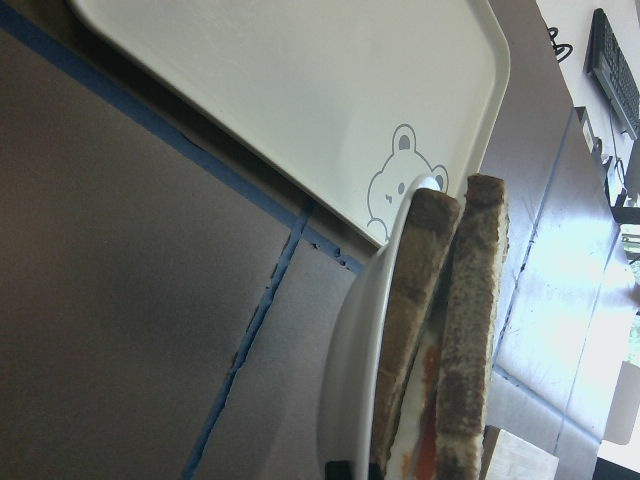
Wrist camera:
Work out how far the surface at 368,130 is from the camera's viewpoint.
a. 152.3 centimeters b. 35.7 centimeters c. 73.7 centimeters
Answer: b
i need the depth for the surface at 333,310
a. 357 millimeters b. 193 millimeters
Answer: a
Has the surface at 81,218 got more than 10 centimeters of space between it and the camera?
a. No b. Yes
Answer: b
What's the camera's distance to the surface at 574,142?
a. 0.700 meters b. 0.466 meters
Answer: a
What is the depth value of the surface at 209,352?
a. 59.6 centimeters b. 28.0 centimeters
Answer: b
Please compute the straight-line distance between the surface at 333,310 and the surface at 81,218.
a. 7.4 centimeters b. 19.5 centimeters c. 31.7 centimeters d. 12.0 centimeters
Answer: b
